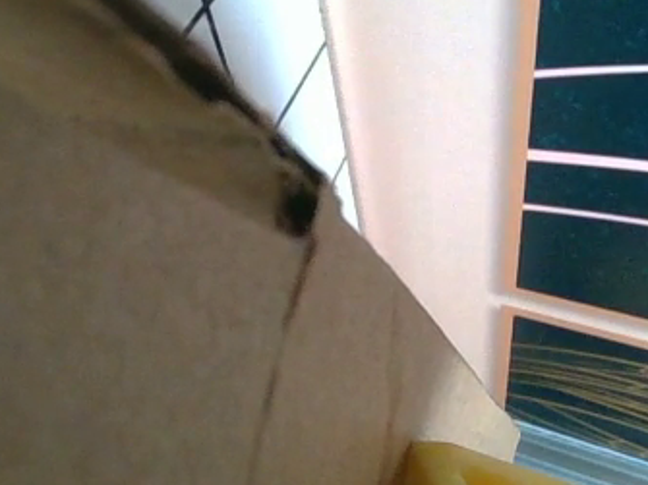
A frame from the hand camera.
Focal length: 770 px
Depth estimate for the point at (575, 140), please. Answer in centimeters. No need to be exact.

Roughly 50 cm from the viewpoint.

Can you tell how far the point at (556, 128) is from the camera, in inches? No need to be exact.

It's 19 in away.

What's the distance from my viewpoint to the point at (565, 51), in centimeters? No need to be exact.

It's about 44 cm away.

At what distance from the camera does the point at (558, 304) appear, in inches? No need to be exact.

Close to 25 in.

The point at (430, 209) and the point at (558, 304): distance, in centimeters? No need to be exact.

Somewhere around 14 cm.

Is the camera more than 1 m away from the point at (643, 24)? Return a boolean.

false

